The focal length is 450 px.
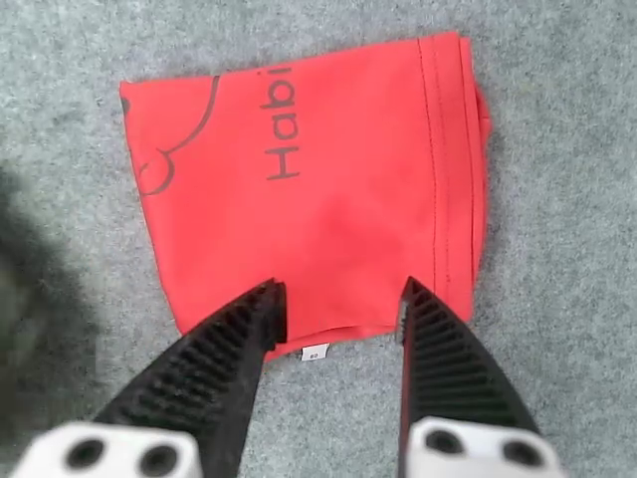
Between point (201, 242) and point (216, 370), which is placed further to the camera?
point (201, 242)

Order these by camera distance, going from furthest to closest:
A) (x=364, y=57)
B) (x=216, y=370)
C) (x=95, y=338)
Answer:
(x=95, y=338) > (x=364, y=57) > (x=216, y=370)

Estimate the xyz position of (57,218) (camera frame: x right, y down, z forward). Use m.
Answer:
(-0.138, -0.008, 0.245)

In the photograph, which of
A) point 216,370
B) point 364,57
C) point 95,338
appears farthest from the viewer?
point 95,338

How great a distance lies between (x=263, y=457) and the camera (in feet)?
0.871

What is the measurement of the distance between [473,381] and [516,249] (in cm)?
17.6

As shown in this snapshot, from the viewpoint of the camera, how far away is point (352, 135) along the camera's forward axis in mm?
215

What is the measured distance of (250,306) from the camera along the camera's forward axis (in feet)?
0.401

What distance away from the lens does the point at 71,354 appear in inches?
10.05

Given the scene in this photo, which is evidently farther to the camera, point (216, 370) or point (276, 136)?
point (276, 136)

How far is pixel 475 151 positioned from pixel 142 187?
16.1cm

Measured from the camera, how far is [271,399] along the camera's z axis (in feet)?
0.854

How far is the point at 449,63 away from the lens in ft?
0.685

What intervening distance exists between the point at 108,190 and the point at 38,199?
38mm

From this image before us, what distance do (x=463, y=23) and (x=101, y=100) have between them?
0.626 ft

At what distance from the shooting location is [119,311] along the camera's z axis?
0.251 meters

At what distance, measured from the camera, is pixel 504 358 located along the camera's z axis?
0.850 ft

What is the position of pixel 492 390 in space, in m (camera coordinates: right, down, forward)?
(0.036, 0.031, 0.090)

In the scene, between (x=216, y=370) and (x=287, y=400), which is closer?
(x=216, y=370)

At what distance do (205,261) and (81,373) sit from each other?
10.8 centimetres

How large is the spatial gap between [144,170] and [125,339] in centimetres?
9.8

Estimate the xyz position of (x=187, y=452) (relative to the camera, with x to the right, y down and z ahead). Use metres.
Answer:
(-0.020, 0.035, 0.073)

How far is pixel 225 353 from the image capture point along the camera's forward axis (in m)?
0.103
